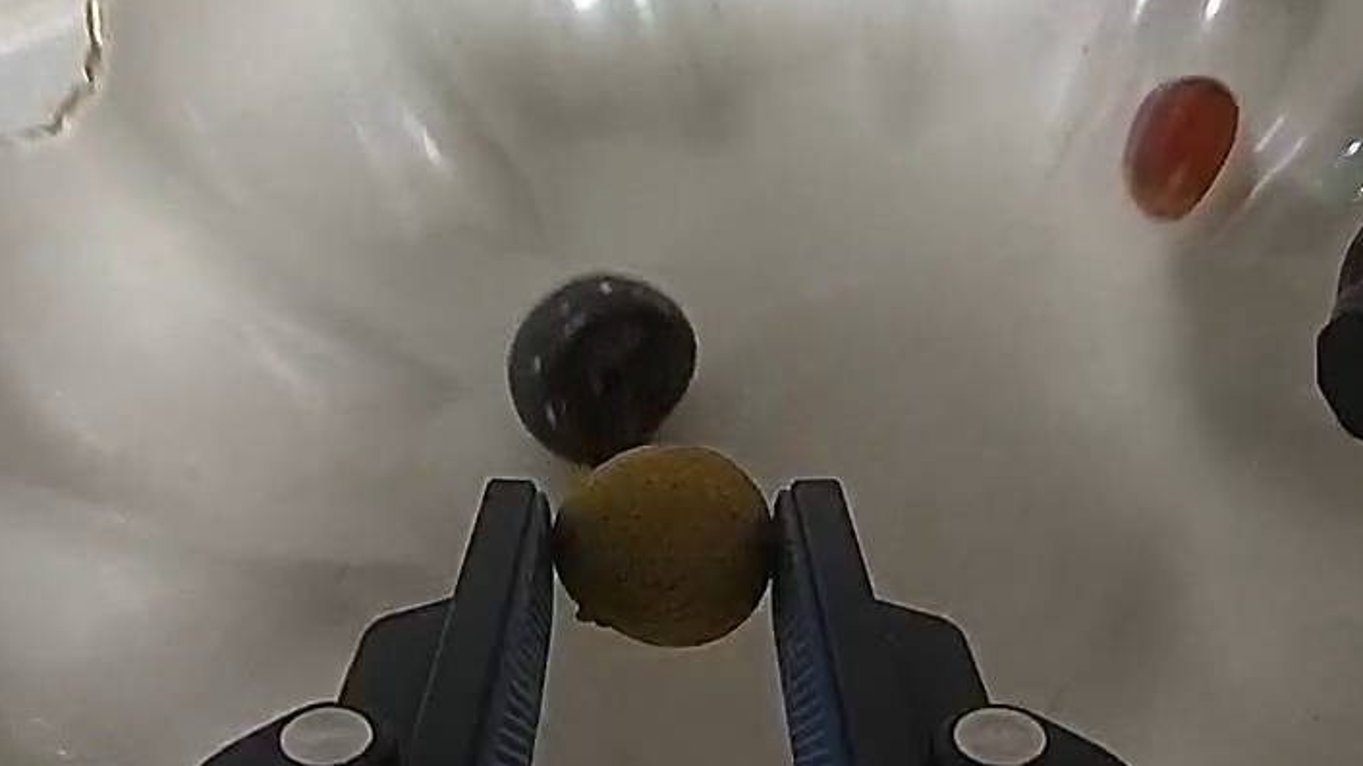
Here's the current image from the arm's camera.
Question: Planning a pinch grasp on the dark fruit @ <603, 355>: how wide is it (cm)? Leave out the unit.
Answer: 2.6

Question: Measure the straight-line distance from the white bowl @ <290, 60> to the small brown fruit @ <667, 548>. Answer in cm. Leave out the unit.
Answer: 11.3

Question: Estimate depth: the small brown fruit @ <667, 548>. Answer in cm. Leave out the unit.
Answer: 11.4

Question: How much distance separates the camera from the white bowl (cm)? Leave out the unit.
Answer: 18.8

